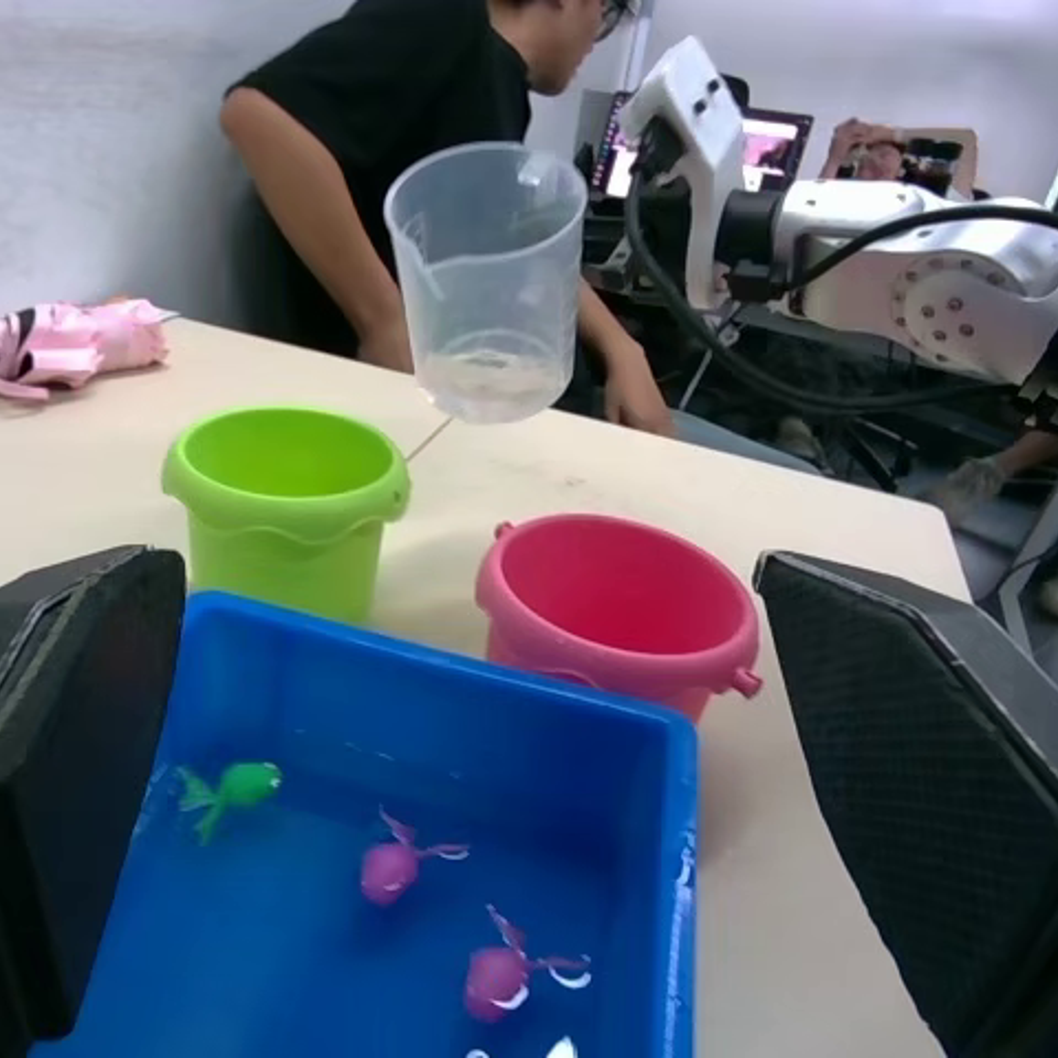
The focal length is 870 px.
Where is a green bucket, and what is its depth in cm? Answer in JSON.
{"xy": [300, 457], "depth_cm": 46.0}
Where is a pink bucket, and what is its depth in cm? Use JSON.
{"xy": [657, 618], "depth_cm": 38.2}
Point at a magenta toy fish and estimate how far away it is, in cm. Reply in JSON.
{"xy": [389, 865], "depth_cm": 28.4}
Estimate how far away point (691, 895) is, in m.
0.227
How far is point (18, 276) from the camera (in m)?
0.766
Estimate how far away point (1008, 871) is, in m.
0.061
